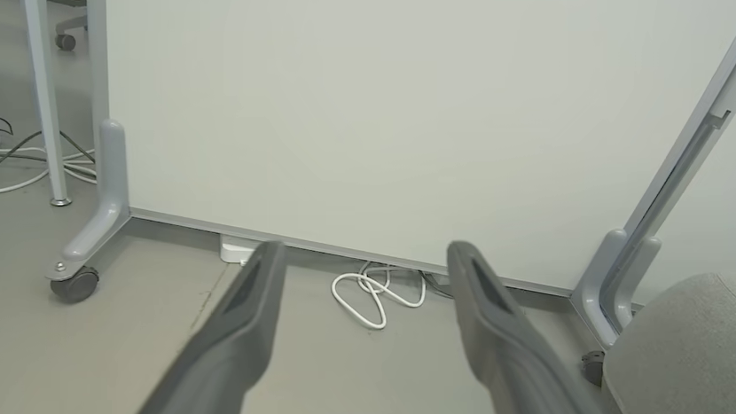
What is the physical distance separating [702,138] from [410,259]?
1.870 ft

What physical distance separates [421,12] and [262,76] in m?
0.269

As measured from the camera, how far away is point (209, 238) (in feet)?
3.038

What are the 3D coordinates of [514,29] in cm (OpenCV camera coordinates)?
(22.6, -27.3, 66.5)

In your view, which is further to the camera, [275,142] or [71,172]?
[71,172]

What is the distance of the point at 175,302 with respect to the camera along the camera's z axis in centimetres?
75.0

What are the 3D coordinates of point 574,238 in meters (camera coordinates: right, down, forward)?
(0.410, 0.061, 0.845)

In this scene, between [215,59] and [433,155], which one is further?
[433,155]

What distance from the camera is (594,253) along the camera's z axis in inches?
33.89

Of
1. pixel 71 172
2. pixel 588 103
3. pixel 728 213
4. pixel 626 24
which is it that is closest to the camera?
pixel 626 24

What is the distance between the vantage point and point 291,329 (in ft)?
2.455

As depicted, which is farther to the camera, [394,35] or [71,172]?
[71,172]

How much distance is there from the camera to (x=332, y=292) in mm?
856

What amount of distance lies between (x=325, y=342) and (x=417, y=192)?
0.314 m

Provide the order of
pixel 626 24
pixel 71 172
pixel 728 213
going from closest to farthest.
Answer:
pixel 626 24
pixel 728 213
pixel 71 172

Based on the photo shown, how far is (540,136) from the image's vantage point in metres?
0.745

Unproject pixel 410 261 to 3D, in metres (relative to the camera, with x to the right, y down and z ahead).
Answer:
(0.087, 0.110, 0.877)

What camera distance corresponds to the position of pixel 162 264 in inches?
32.54

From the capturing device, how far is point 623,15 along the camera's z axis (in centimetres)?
65.0

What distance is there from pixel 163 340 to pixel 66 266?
193mm

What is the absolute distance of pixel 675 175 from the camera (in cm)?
77.7

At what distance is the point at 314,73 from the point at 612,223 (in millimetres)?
626

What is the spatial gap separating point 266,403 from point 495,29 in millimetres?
655
